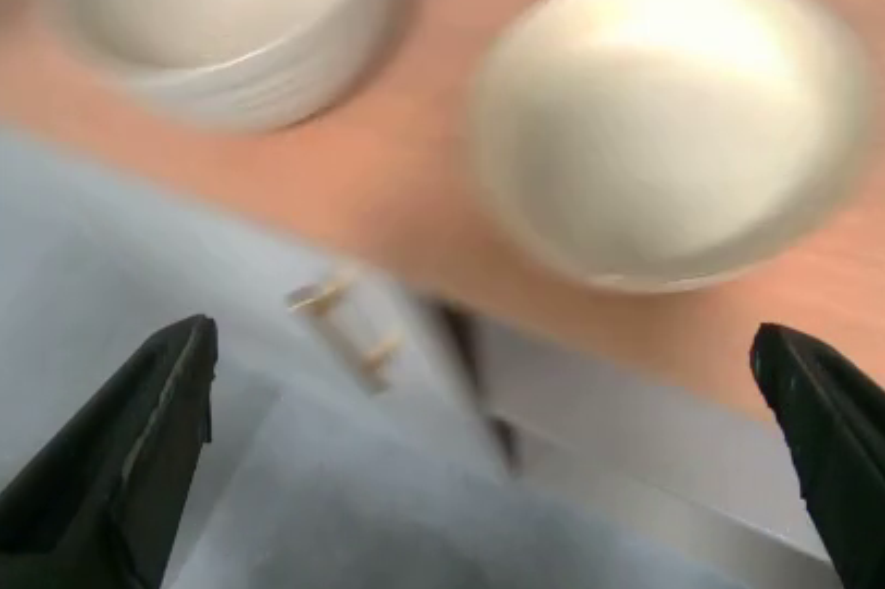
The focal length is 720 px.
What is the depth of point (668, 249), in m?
0.251
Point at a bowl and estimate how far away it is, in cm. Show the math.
Pixel: (674, 99)
Edges: (469, 129), (873, 129)
Size in pixels = 873 - 469 = 404 px
True size ≈ 13.9 cm
Depth = focal length * true size / size in pixels = 720 * 13.9 / 404 = 24.8 cm
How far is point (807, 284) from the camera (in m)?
0.237
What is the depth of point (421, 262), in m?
0.267
